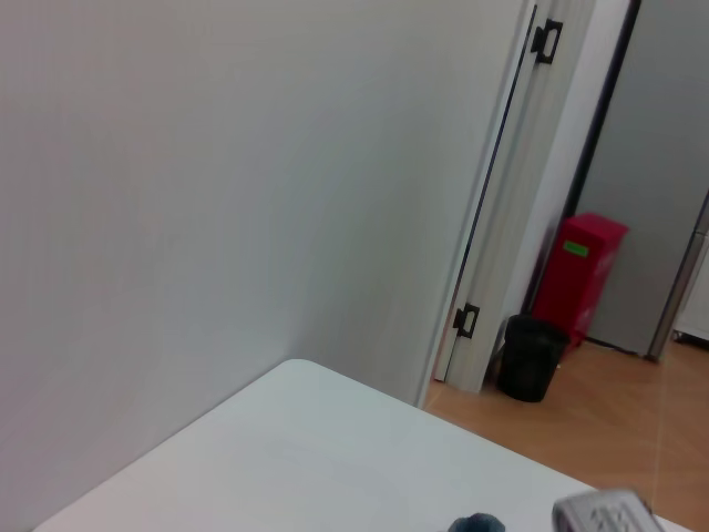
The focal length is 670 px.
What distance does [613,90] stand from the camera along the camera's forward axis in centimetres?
284.0

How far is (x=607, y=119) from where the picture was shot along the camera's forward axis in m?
2.86

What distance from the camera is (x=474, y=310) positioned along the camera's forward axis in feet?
7.72

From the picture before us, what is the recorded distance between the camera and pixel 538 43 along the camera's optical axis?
2.07m

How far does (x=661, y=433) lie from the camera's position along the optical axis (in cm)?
239.3

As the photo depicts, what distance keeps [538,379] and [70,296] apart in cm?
213.2

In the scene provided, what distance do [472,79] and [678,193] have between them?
2.02 meters

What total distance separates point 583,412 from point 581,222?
2.513ft

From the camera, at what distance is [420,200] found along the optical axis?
1.10 m

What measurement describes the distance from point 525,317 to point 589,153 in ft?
2.94

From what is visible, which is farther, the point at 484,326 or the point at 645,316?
the point at 645,316

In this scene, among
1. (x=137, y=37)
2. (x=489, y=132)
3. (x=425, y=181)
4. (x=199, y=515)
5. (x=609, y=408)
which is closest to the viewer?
(x=137, y=37)

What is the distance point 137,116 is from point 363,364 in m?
0.72

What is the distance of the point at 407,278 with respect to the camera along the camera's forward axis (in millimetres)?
1179

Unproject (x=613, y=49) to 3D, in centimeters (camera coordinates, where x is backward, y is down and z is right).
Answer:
(-270.7, -87.0, 105.8)

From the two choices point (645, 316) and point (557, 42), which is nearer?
point (557, 42)

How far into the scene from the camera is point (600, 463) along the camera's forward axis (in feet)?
7.03

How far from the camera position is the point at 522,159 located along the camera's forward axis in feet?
7.13

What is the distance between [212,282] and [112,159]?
7.34 inches

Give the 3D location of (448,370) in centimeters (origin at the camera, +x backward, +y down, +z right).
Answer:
(-244.3, 37.1, 36.7)

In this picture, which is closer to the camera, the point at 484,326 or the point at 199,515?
the point at 199,515

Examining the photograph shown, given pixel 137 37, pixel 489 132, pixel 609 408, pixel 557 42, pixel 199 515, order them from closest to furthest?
pixel 137 37 < pixel 199 515 < pixel 489 132 < pixel 557 42 < pixel 609 408

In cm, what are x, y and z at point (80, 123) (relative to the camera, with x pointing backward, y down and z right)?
(-42.6, -9.1, -16.6)
